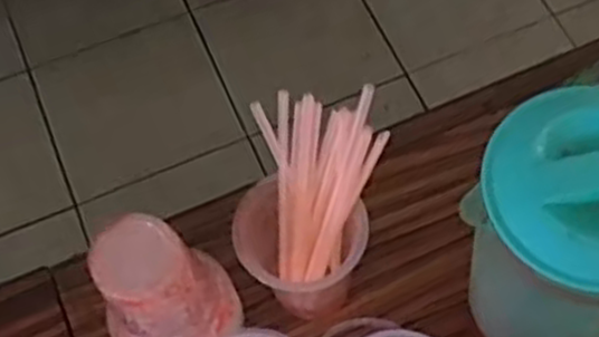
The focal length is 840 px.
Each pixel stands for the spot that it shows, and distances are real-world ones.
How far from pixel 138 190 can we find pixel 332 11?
0.487 metres

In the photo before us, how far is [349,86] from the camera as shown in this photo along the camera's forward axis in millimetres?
1498

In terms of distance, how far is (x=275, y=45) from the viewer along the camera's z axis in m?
1.581

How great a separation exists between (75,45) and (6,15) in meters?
0.162

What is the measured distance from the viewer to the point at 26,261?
56.09 inches

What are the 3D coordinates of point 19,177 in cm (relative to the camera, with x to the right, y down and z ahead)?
(-47.7, 1.8, 151.5)

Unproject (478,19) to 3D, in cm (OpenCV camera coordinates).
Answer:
(33.8, -28.1, 156.1)

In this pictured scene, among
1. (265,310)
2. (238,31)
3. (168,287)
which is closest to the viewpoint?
(168,287)

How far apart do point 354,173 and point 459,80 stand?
0.976 m

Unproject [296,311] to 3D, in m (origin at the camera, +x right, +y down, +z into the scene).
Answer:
(-0.002, 0.111, 0.646)

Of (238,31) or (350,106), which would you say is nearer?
(350,106)

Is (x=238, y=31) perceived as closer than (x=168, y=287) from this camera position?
No

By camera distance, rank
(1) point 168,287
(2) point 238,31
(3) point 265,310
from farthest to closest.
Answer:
1. (2) point 238,31
2. (3) point 265,310
3. (1) point 168,287

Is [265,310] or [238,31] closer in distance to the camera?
[265,310]

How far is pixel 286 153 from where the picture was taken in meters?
0.574

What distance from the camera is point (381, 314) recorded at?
0.655 m

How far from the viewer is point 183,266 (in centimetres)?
55.0

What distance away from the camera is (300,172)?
57.5cm

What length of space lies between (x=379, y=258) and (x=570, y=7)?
3.474ft

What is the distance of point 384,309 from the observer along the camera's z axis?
655mm

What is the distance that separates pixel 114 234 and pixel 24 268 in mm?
946

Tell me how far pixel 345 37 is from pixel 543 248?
3.881 feet

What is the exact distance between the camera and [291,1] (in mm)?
1627
